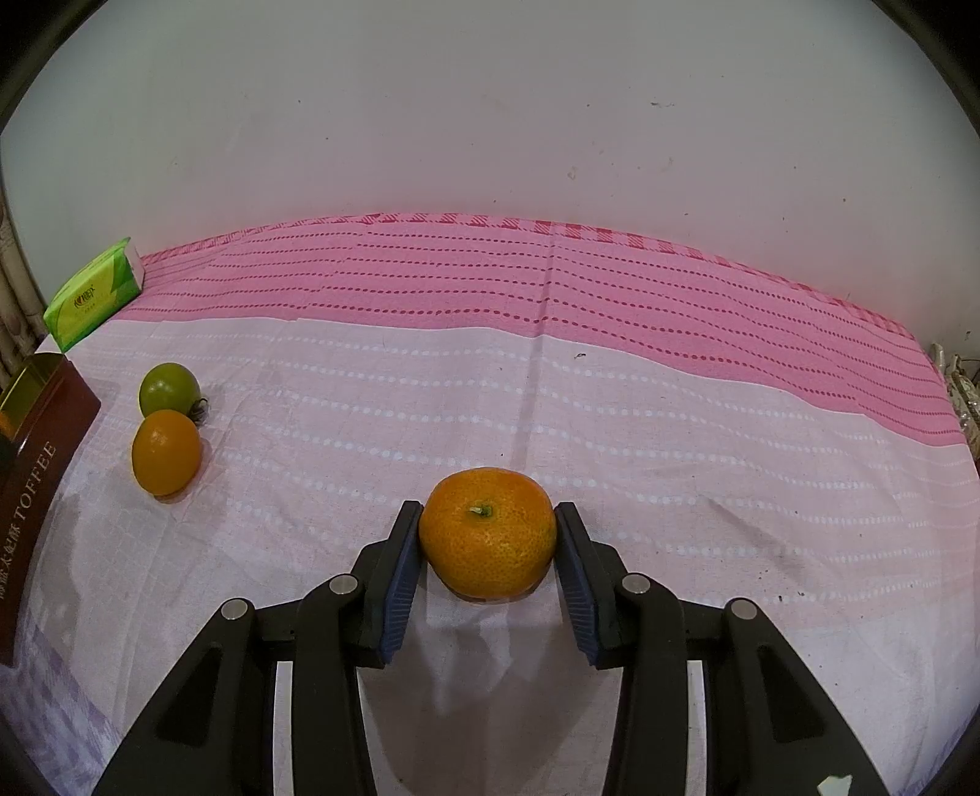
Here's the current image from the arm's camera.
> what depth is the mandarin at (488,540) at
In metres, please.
0.094 m from the camera.
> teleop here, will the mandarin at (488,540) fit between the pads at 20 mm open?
Nope
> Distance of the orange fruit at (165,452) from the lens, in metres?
Estimated at 0.114 m.
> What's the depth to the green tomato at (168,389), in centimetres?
The camera is 13.2 cm from the green tomato at (168,389).
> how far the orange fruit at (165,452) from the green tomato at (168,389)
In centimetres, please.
Roughly 3.8 cm.
